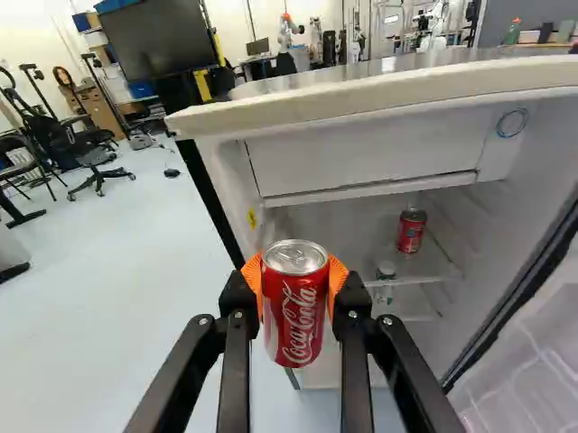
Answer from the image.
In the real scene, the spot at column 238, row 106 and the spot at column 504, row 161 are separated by thirty-eight centimetres, point to point.
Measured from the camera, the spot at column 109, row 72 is four hundred seven centimetres away.
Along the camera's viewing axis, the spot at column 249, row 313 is thirteen centimetres out.
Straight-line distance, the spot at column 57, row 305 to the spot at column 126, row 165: two hundred sixty-two centimetres.
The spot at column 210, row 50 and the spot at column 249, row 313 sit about four hundred thirteen centimetres from each other.
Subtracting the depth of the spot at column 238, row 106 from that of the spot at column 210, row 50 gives two hundred ninety centimetres.
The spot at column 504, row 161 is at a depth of thirty-one centimetres.
